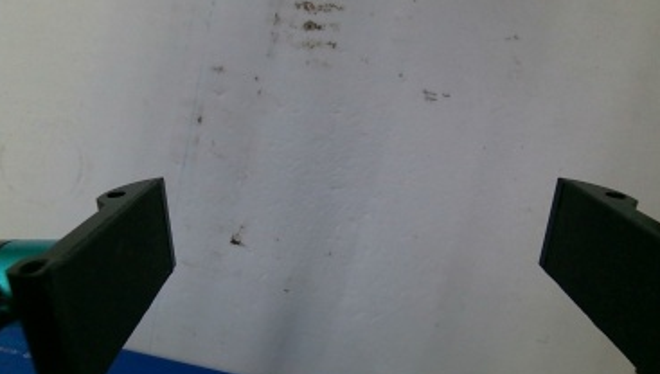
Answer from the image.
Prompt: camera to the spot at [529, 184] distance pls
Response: approximately 23.6cm

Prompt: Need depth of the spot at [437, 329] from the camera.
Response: approximately 24.1cm

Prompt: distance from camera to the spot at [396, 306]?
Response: approximately 24.0cm

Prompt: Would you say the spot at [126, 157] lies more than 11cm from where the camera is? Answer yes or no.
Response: yes

